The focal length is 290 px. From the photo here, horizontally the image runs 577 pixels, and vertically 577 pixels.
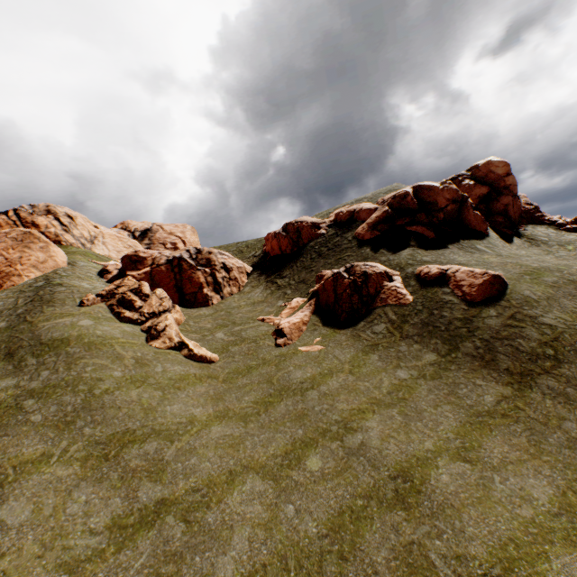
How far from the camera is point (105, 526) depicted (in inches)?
356

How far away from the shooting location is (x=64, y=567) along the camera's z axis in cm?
805

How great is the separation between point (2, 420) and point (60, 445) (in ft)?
9.97

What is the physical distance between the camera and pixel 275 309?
24.3 meters

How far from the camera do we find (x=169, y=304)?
22.7m

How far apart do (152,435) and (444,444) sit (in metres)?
11.5

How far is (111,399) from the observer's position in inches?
523

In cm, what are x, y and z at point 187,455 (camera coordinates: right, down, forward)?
(-397, 654, 1128)

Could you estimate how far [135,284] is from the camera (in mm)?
22078

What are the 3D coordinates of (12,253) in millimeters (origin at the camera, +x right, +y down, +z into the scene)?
(-23317, -2929, 24344)

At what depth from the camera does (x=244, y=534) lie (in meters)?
8.79

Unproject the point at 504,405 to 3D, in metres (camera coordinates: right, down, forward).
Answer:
(8.95, 4.84, 11.95)

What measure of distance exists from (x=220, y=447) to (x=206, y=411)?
2.27m

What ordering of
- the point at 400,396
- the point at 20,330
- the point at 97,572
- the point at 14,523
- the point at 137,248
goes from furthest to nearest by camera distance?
the point at 137,248, the point at 20,330, the point at 400,396, the point at 14,523, the point at 97,572

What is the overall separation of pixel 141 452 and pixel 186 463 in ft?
6.20

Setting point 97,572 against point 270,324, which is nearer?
point 97,572

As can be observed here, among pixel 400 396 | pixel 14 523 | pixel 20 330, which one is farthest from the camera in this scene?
pixel 20 330

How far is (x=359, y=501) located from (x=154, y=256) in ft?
87.3

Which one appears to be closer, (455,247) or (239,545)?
(239,545)

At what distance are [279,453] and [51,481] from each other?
26.1 ft

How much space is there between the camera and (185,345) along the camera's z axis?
59.9ft

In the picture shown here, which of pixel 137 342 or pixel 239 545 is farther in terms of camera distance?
pixel 137 342

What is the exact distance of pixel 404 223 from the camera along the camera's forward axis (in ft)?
84.7
